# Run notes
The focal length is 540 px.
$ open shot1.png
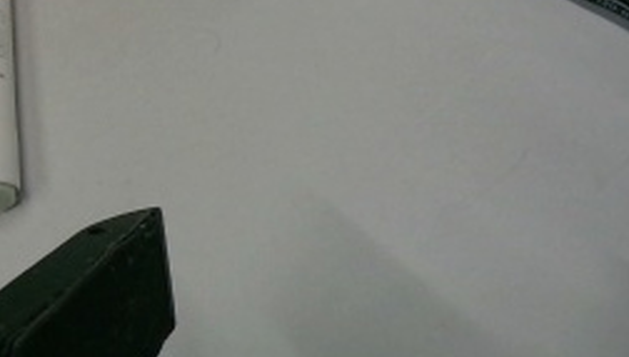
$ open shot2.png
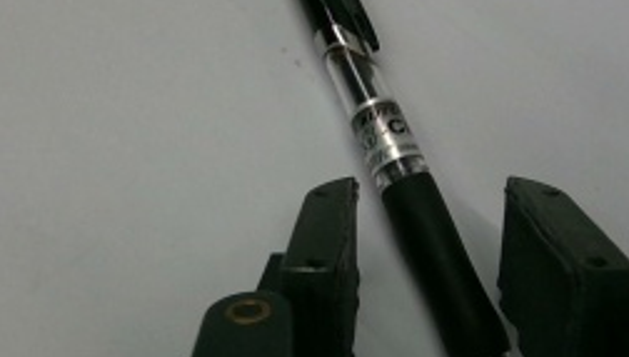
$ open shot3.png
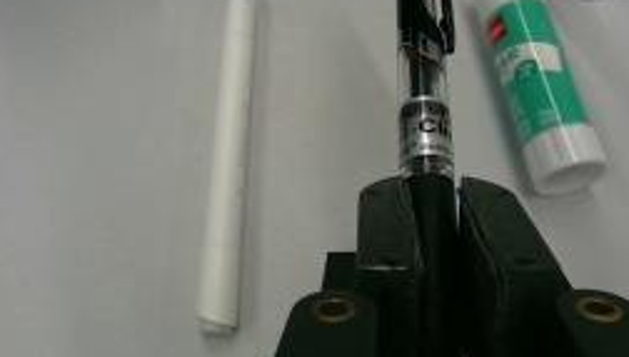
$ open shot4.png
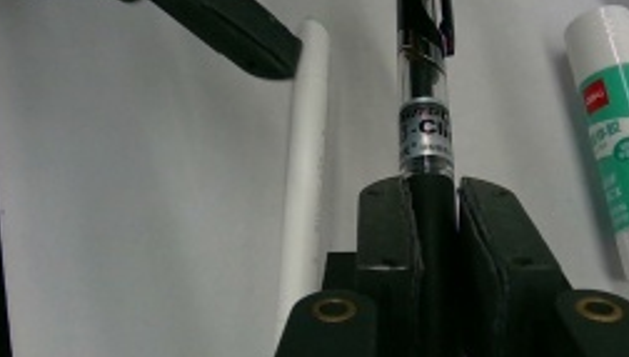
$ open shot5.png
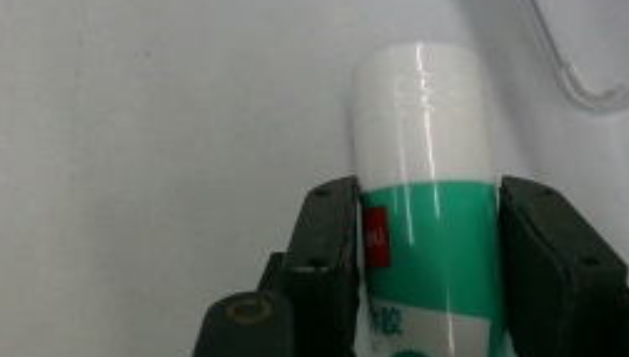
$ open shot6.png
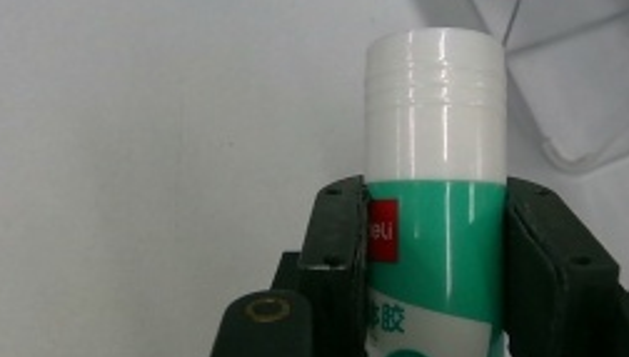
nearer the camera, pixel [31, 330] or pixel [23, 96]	Pixel [31, 330].
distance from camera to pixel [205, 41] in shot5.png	12.8 cm.
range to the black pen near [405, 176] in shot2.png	11.3 cm.
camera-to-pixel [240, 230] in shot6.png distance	15.7 cm.
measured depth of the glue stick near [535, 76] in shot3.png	18.2 cm.
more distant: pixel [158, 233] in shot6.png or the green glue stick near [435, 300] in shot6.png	Pixel [158, 233] in shot6.png.
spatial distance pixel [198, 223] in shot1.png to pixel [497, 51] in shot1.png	9.3 cm.
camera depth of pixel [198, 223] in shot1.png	14.4 cm.
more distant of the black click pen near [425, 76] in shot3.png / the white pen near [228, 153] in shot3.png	The white pen.
